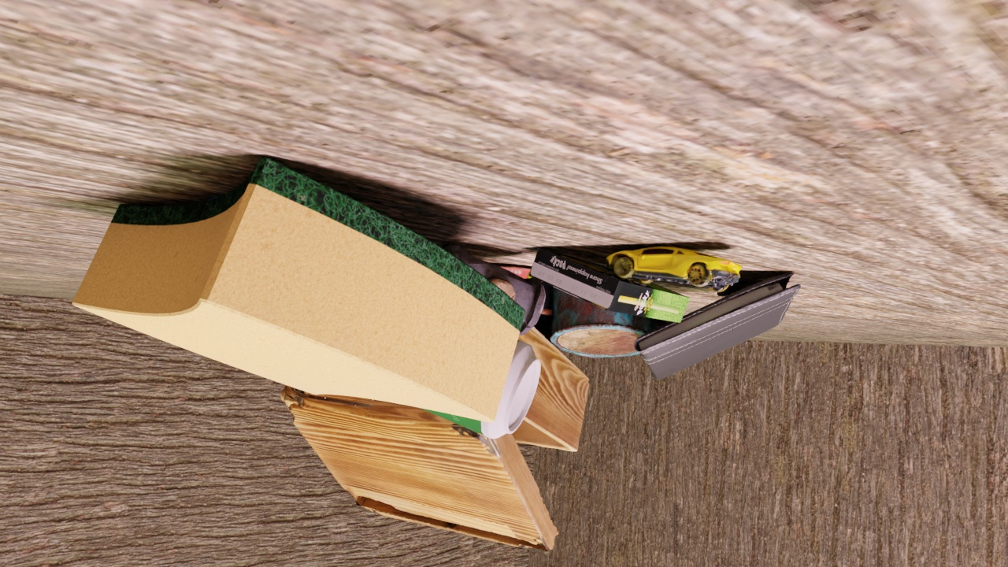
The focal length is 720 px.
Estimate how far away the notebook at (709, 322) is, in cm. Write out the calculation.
Edges: (647, 365), (792, 273)
Physical size ≈ 18.2 cm
Apparent size = √((792 - 647)² + (365 - 273)²) = 172 px
Distance = focal length × physical size / apparent size = 720 × 18.2 / 172 = 76.2 cm
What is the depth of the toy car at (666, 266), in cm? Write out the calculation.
Edges: (606, 257), (740, 274)
Physical size ≈ 10.5 cm
Apparent size = √((740 - 606)² + (274 - 257)²) = 135 px
Distance = focal length × physical size / apparent size = 720 × 10.5 / 135 = 56.0 cm
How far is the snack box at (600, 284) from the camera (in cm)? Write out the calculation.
Edges: (533, 264), (683, 316)
Physical size ≈ 13.9 cm
Apparent size = √((683 - 533)² + (316 - 264)²) = 159 px
Distance = focal length × physical size / apparent size = 720 × 13.9 / 159 = 62.9 cm
